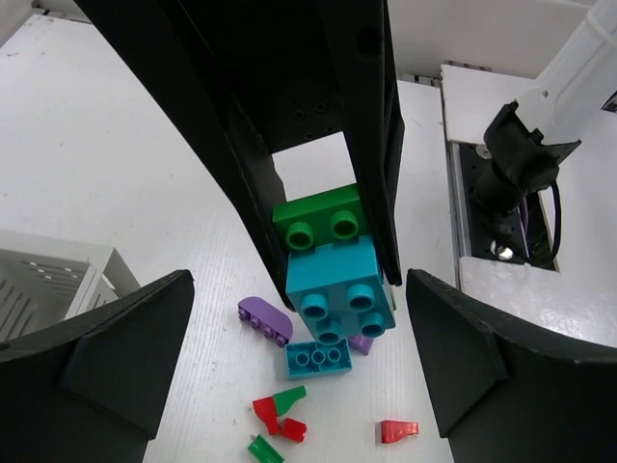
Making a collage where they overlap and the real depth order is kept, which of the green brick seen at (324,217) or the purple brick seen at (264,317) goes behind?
the purple brick
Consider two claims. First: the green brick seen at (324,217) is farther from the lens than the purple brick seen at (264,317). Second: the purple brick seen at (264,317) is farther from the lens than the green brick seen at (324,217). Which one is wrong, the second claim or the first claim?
the first claim
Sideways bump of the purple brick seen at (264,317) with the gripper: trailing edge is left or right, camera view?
right
